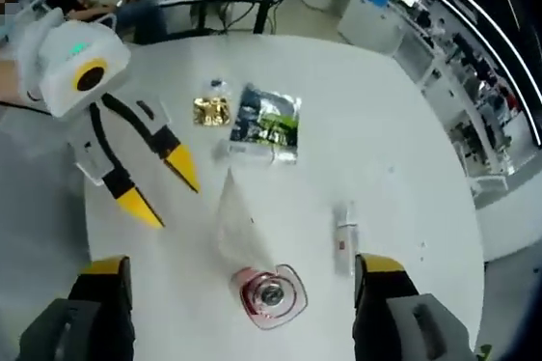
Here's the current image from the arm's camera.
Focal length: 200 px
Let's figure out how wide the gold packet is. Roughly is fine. around 6 cm
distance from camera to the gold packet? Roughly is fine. around 36 cm
